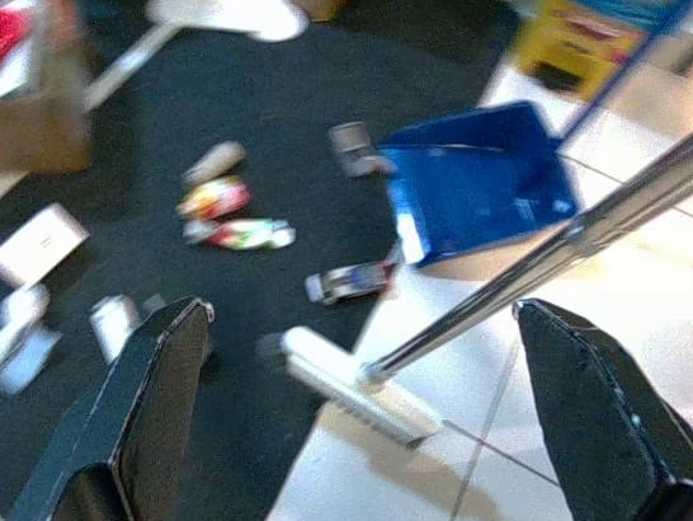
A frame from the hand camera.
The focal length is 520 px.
### How far from the camera would you say point (689,456) is? Tell me briefly.
Somewhere near 68 millimeters.

### What's the z-distance of point (414,149) from the camera? Tell me briefly.
It's 942 millimeters away.

### What distance separates point (108,135) from the camera? Tell me briefly.
That's 880 millimeters.

### How much distance separates the camera from point (406,416)? Tell me briefly.
It's about 619 millimeters away.

### please estimate depth for point (680,301)
Tell me briefly.
Its depth is about 901 millimeters.

### Is point (507,92) in excess of 2000 millimeters from the lens? Yes or no?
no

### What's the distance to point (79,60) from the camera position? Tell me briefly.
Depth: 872 millimeters.

